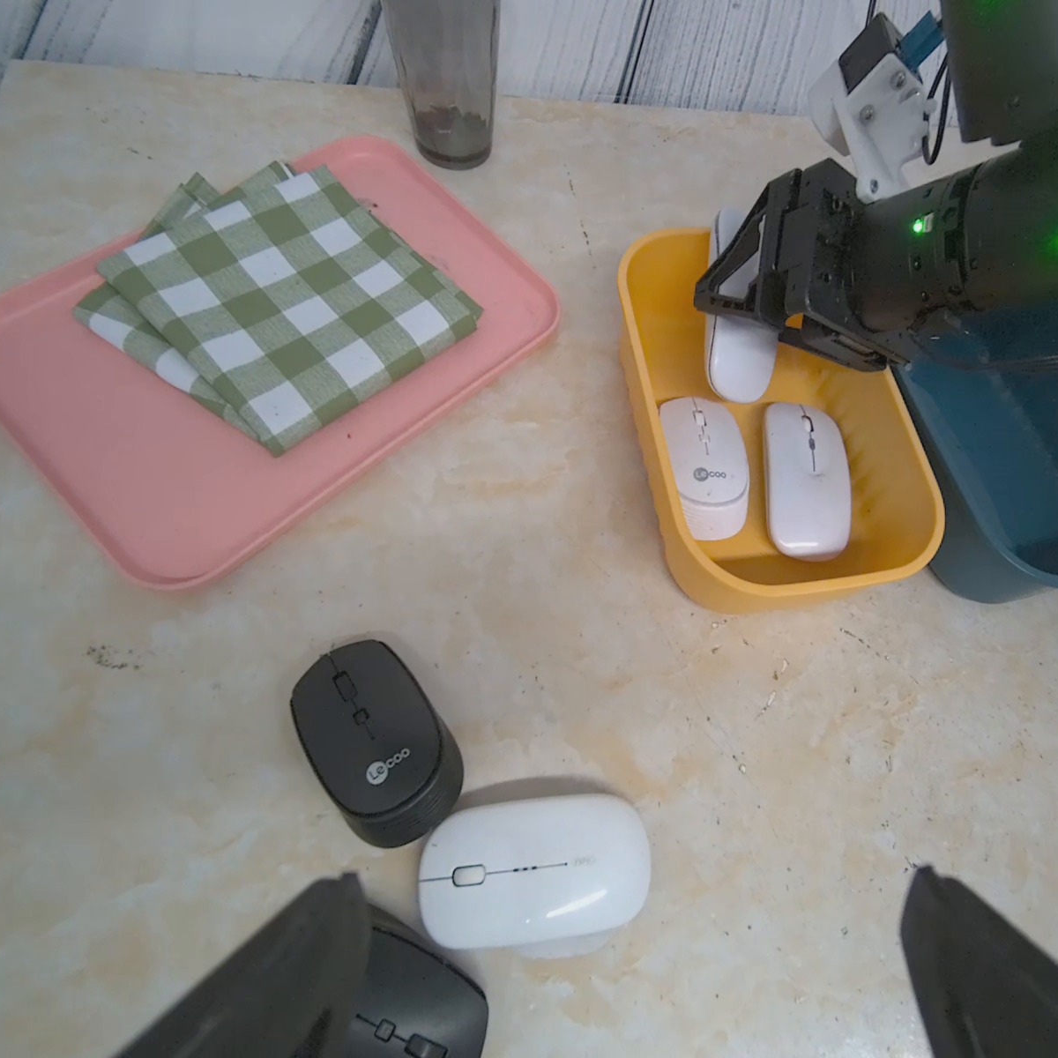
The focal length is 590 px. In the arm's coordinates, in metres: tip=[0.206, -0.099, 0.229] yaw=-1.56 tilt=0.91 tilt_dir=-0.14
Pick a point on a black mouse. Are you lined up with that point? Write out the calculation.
Black mouse: pixel (418, 1001)
Where the gripper would land if lowered vertically: (537, 861)
Gap right in the picture ≈ -0.047 m
Gap up in the picture ≈ -0.048 m
Picture right, in the arm's axes = (cos(yaw), sin(yaw)) = (cos(-1.56), sin(-1.56)) = (0.011, -1.000)
Picture up, in the arm's axes = (-sin(yaw), cos(yaw)) = (1.000, 0.011)
Move = gap right × picture right + gap up × picture up = -0.047 × (0.011, -1.000) + (-0.048) × (1.000, 0.011) = (-0.049, 0.046) m
Goal = tip + move = (0.206, -0.099) + (-0.049, 0.046) = (0.157, -0.053) m
Distance to move = √((-0.049)² + 0.046²) = 0.067 m
Lined up (within 0.02 m)? 0.067 ≥ 0.02, so no
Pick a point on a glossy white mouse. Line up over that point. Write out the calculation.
Glossy white mouse: pixel (700, 428)
Where the gripper would land if lowered vertically: (537, 861)
Gap right in the picture ≈ 0.089 m
Gap up in the picture ≈ 0.227 m
Picture right, in the arm's axes = (cos(yaw), sin(yaw)) = (cos(-1.56), sin(-1.56)) = (0.011, -1.000)
Picture up, in the arm's axes = (-sin(yaw), cos(yaw)) = (1.000, 0.011)
Move = gap right × picture right + gap up × picture up = 0.089 × (0.011, -1.000) + 0.227 × (1.000, 0.011) = (0.228, -0.087) m
Goal = tip + move = (0.206, -0.099) + (0.228, -0.087) = (0.434, -0.186) m
Distance to move = √(0.228² + (-0.087)²) = 0.244 m
Lined up before the move (within 0.02 m)? 0.244 ≥ 0.02, so no
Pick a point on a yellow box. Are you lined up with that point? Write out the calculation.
Yellow box: pixel (894, 516)
Where the gripper would land if lowered vertically: (537, 861)
Gap right in the picture ≈ 0.203 m
Gap up in the picture ≈ 0.174 m
Picture right, in the arm's axes = (cos(yaw), sin(yaw)) = (cos(-1.56), sin(-1.56)) = (0.011, -1.000)
Picture up, in the arm's axes = (-sin(yaw), cos(yaw)) = (1.000, 0.011)
Move = gap right × picture right + gap up × picture up = 0.203 × (0.011, -1.000) + 0.174 × (1.000, 0.011) = (0.176, -0.201) m
Goal = tip + move = (0.206, -0.099) + (0.176, -0.201) = (0.382, -0.300) m
Distance to move = √(0.176² + (-0.201)²) = 0.267 m
Lined up (within 0.02 m)? 0.267 ≥ 0.02, so no
